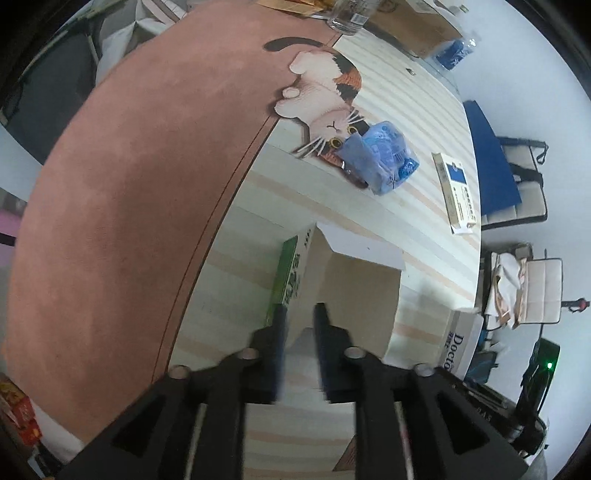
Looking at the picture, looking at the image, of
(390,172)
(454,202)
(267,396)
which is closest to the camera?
(267,396)

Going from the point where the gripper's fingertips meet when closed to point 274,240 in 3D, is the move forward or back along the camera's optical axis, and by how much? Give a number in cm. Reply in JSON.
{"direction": "forward", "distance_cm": 11.8}

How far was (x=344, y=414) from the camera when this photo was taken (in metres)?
0.241

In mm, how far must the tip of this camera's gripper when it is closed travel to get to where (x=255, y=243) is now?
128

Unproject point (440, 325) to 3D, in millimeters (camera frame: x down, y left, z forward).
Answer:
(121, -236, 300)

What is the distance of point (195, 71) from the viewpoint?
25.1 cm

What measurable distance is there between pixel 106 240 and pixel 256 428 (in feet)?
0.915

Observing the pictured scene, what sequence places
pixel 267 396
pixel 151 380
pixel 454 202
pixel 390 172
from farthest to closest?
pixel 454 202 > pixel 390 172 > pixel 151 380 > pixel 267 396

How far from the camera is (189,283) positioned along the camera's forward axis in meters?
0.214

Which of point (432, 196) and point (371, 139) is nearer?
point (371, 139)

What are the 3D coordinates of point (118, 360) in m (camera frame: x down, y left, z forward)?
(0.122, 0.198, 0.169)

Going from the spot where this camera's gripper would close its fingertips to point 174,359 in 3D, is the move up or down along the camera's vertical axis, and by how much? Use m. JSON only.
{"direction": "down", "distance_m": 0.080}

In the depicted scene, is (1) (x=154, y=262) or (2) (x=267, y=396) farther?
(1) (x=154, y=262)

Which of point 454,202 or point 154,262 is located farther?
point 454,202

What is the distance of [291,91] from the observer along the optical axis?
0.880 feet

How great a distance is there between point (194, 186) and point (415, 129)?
396 mm

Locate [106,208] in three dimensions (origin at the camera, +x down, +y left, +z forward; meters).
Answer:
(-0.050, 0.221, 0.191)

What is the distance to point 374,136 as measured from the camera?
0.273 m

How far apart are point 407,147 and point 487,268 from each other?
112.0 centimetres

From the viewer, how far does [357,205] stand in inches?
10.76

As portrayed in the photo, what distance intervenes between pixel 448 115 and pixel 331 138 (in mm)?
446

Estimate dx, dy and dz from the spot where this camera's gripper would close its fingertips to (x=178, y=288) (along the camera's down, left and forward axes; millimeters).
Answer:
(4, 123, 79)

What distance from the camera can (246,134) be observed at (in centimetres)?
25.7

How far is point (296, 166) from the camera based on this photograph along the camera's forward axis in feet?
0.858

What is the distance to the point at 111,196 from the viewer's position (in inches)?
7.64

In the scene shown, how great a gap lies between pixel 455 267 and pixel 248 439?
0.411m

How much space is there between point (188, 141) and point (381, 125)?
26.3 cm
